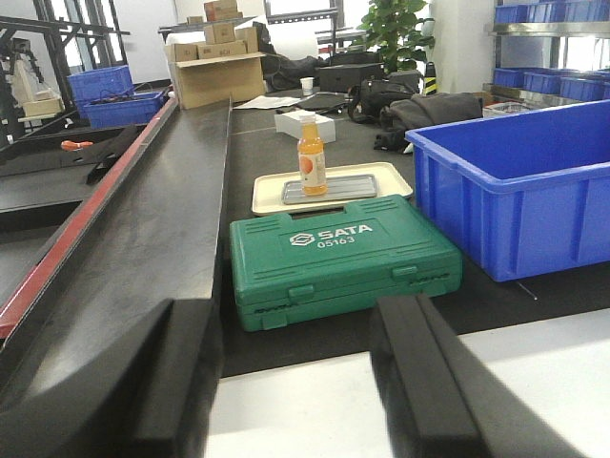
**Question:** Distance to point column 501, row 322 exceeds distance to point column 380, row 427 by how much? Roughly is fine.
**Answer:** Approximately 14 centimeters.

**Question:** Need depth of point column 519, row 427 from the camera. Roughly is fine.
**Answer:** Approximately 7 centimeters.

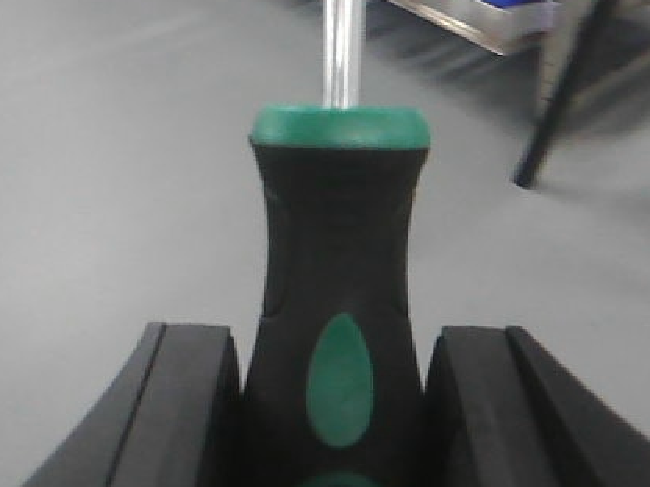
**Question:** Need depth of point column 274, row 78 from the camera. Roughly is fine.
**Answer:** Approximately 223 centimeters.

